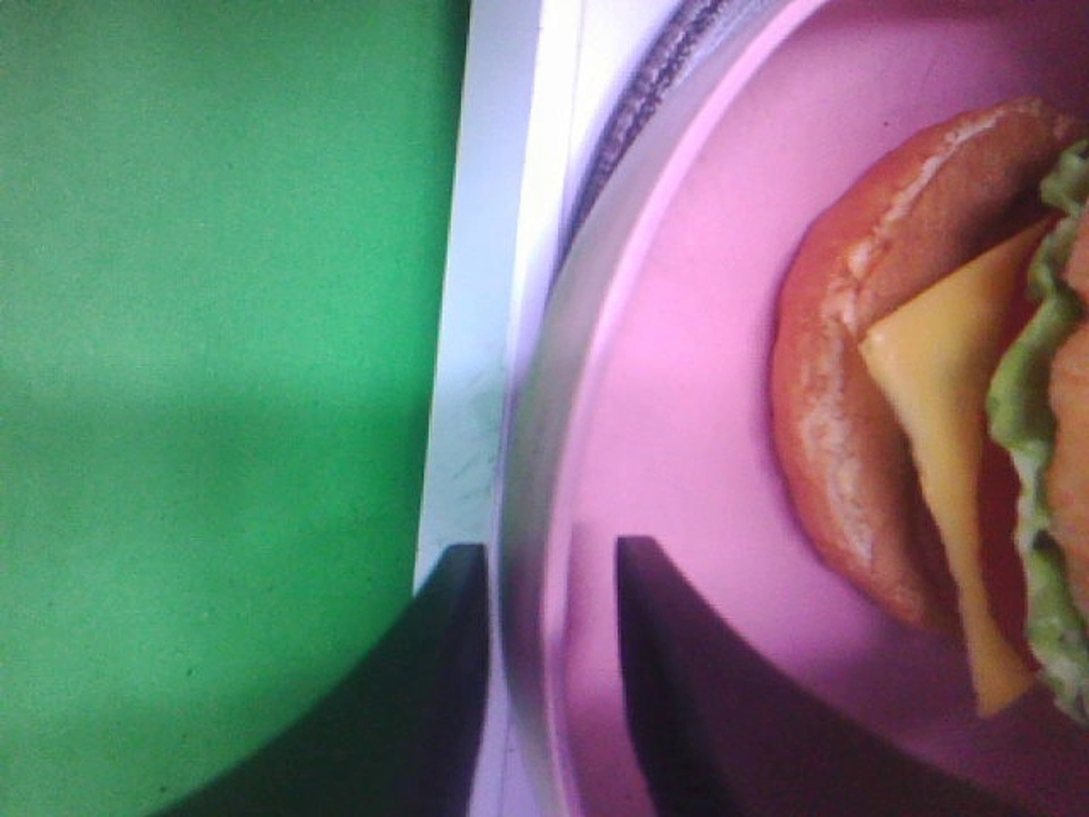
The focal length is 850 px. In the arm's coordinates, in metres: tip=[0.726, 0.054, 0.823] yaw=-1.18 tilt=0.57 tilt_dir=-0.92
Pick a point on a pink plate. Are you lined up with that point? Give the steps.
Pink plate: pixel (640, 426)
Spot straight below the gripper: (533, 588)
Gap right in the picture ≈ 0.035 m
Gap up in the picture ≈ 0.014 m
Picture right, in the arm's axes = (cos(yaw), sin(yaw)) = (cos(-1.18), sin(-1.18)) = (0.381, -0.925)
Picture up, in the arm's axes = (-sin(yaw), cos(yaw)) = (0.925, 0.381)
Move = gap right × picture right + gap up × picture up = 0.035 × (0.381, -0.925) + 0.014 × (0.925, 0.381) = (0.026, -0.027) m
Goal = tip + move = (0.726, 0.054) + (0.026, -0.027) = (0.752, 0.027) m
Distance to move = √(0.026² + (-0.027)²) = 0.037 m
Lined up (within 0.02 m)? 0.037 ≥ 0.02, so no
